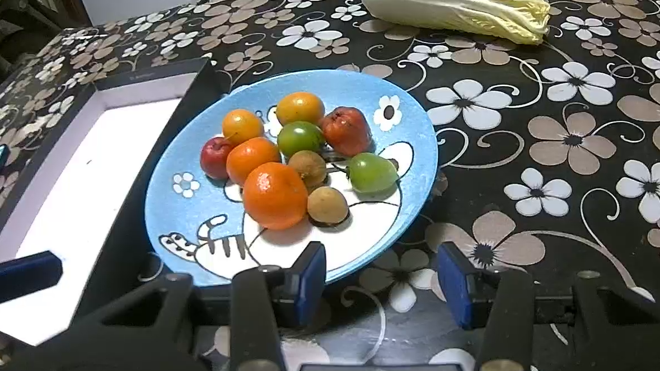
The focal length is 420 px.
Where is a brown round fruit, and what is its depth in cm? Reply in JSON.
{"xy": [326, 206], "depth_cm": 25.1}
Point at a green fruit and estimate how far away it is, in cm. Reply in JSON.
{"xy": [373, 173], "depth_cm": 26.5}
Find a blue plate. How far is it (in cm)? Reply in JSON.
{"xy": [201, 231], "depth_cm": 26.7}
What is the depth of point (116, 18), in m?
1.920
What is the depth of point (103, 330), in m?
0.057
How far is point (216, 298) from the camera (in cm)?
8.5
